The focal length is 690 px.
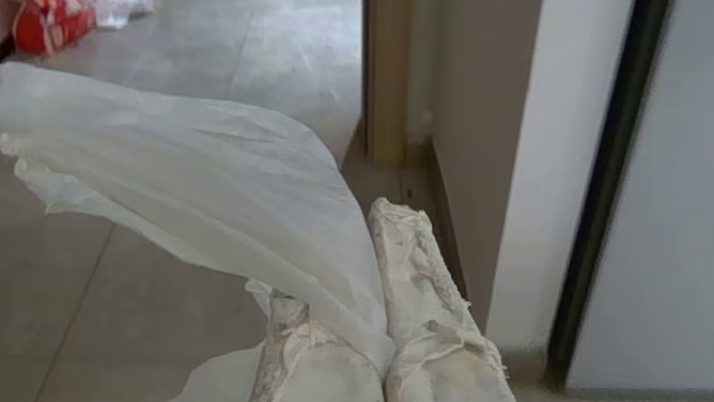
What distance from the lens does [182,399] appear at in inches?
41.17

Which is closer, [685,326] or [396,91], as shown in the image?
[685,326]

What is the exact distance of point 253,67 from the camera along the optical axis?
208.1cm

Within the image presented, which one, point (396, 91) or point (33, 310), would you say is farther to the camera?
point (396, 91)

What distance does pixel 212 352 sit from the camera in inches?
44.54

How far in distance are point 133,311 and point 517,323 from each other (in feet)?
2.176

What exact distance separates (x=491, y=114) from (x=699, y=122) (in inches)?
11.16

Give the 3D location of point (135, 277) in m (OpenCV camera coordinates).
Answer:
(-0.425, 0.147, 1.288)

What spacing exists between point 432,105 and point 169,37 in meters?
1.129

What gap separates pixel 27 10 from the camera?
6.977ft

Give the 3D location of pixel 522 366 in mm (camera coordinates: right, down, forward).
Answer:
(250, 255, 1065)

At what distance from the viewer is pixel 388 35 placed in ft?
4.748

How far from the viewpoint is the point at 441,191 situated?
1422 millimetres

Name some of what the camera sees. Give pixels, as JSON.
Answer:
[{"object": "trash bag", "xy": [183, 174]}]

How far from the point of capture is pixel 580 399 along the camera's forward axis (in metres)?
1.060

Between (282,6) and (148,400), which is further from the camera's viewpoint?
(282,6)

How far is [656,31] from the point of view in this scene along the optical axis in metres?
0.743

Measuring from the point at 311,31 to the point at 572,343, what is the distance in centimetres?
157.5
